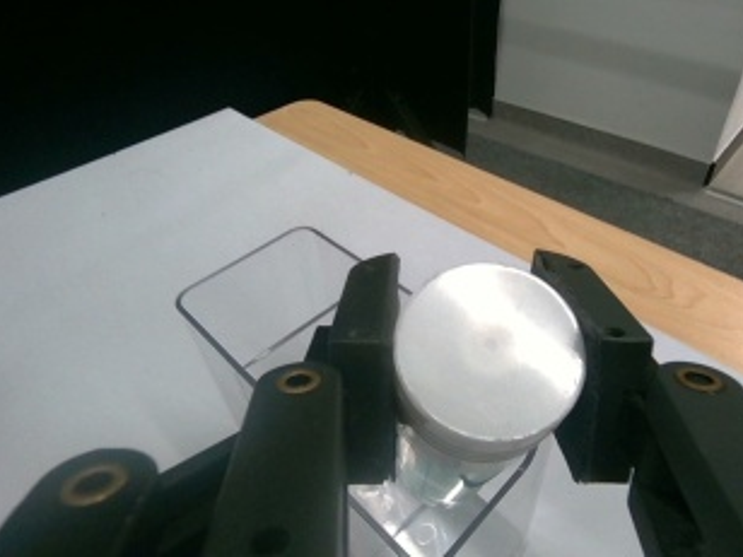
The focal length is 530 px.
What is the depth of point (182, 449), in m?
0.254
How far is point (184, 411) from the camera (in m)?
0.271
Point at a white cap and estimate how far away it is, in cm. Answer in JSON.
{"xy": [488, 343], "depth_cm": 8.1}
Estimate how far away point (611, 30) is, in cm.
157.0
